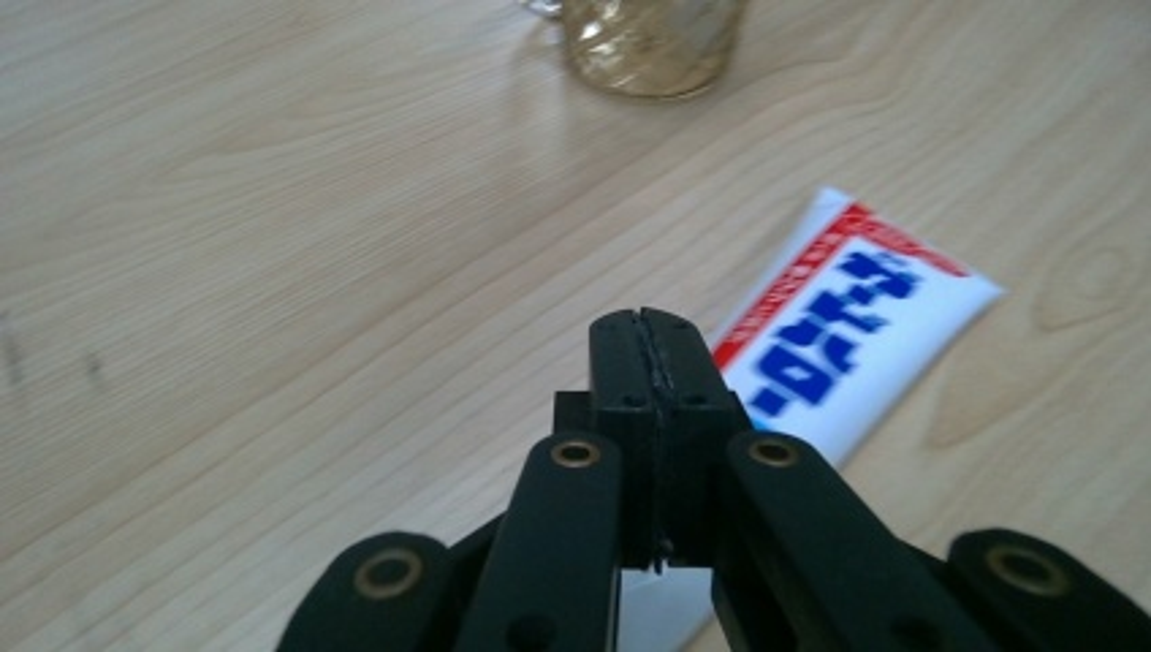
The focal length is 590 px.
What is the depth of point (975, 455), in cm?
16.2
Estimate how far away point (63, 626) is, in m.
0.148
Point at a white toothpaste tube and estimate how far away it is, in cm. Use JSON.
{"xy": [861, 305], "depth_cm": 18.2}
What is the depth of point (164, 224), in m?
0.205
